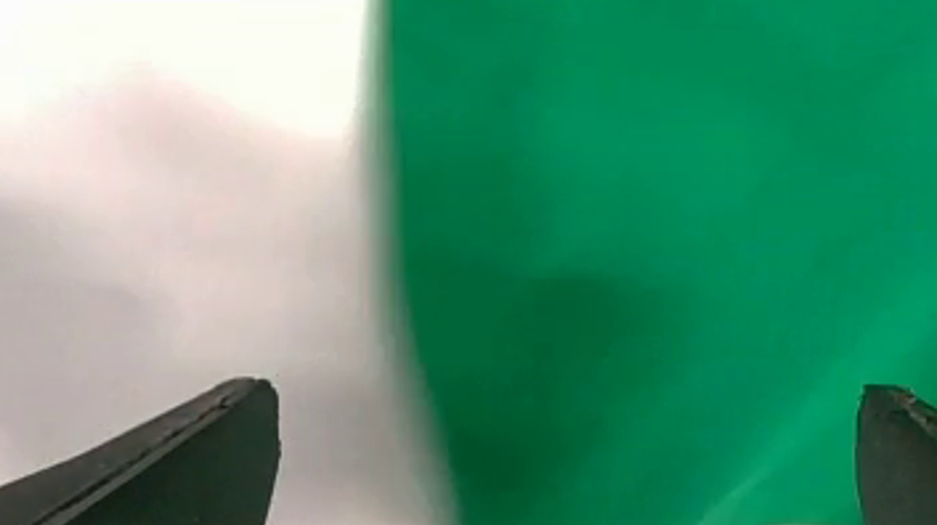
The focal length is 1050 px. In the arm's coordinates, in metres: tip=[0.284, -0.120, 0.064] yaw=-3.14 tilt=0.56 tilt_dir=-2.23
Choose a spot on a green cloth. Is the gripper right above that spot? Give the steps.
Green cloth: pixel (879, 11)
Where the gripper would land: (471, 262)
Offset right in the image ≈ 0.080 m
Offset up in the image ≈ 0.042 m
Image right, in the arm's axes = (cos(yaw), sin(yaw)) = (cos(-3.14), sin(-3.14)) = (-1.000, -0.002)
Image up, in the arm's axes = (-sin(yaw), cos(yaw)) = (0.002, -1.000)
Move = offset right * image right + offset up * image up = 0.080 * (-1.000, -0.002) + 0.042 * (0.002, -1.000) = (-0.080, -0.042) m
Goal = tip + move = (0.284, -0.120) + (-0.080, -0.042) = (0.204, -0.162) m
Length of the move = sqrt((-0.080)^2 + (-0.042)^2) = 0.090 m
Lined up (within 0.02 m)? 0.090 >= 0.02, so no
